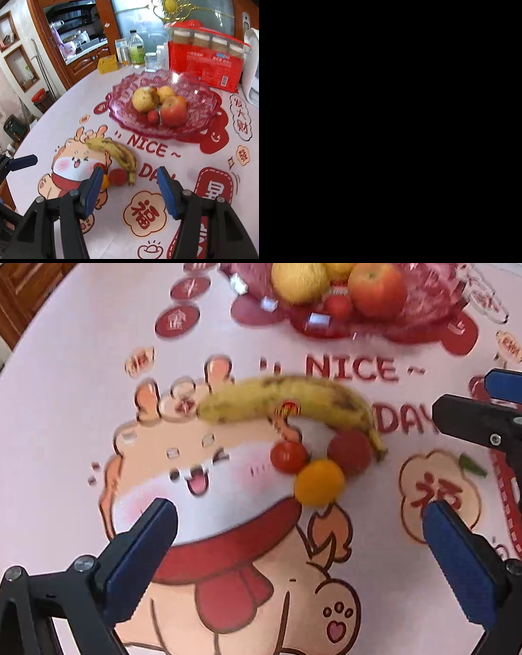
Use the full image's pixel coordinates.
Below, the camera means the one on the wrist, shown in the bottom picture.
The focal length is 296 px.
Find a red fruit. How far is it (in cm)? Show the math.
Location: (349, 451)
Endpoints: (335, 434), (367, 468)
Span in the image = sqrt((367 - 335)^2 + (468 - 434)^2) = 47 px
Real span ≈ 3.4 cm
Distance = focal length * real span / span in the image = 296 * 3.4 / 47 = 21.4 cm
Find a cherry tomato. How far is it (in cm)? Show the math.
Location: (289, 457)
Endpoints: (275, 469), (301, 443)
Span in the image = sqrt((301 - 275)^2 + (469 - 443)^2) = 37 px
Real span ≈ 2.6 cm
Distance = focal length * real span / span in the image = 296 * 2.6 / 37 = 20.8 cm
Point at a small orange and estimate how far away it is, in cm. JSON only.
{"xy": [319, 482], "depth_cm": 19.2}
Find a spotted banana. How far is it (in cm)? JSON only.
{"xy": [288, 401], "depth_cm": 22.1}
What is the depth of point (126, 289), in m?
0.343
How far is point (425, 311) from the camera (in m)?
0.275
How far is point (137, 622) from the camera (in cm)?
15.4
